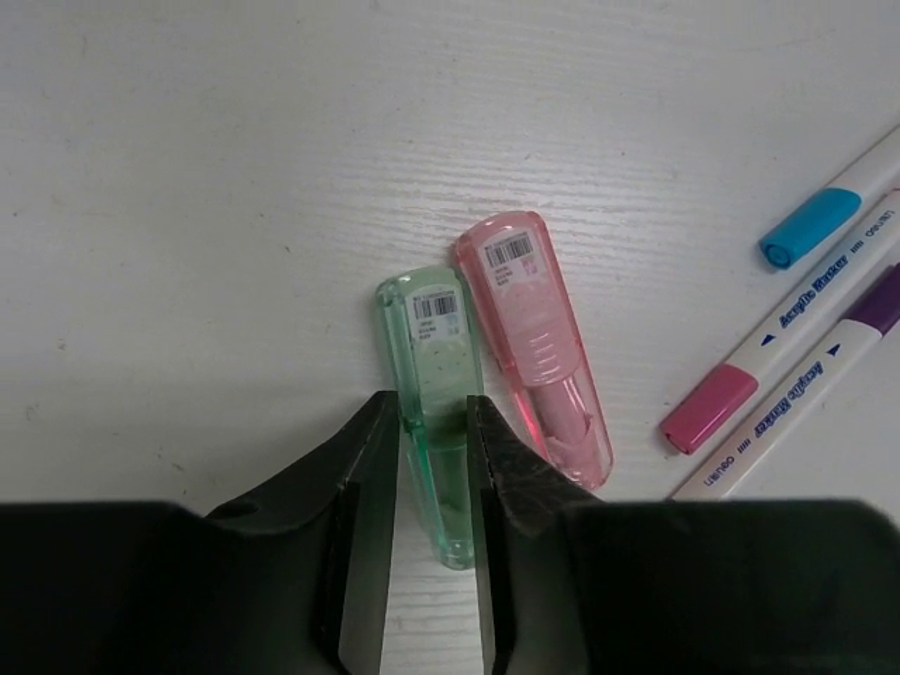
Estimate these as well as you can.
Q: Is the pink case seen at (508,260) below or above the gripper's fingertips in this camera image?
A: above
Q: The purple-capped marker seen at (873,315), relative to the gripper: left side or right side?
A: right
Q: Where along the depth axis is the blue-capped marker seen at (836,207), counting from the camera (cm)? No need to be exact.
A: 17
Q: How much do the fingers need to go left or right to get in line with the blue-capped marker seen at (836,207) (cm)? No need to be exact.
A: 13 to the right
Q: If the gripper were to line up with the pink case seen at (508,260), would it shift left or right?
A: right
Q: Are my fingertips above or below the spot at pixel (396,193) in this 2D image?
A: below
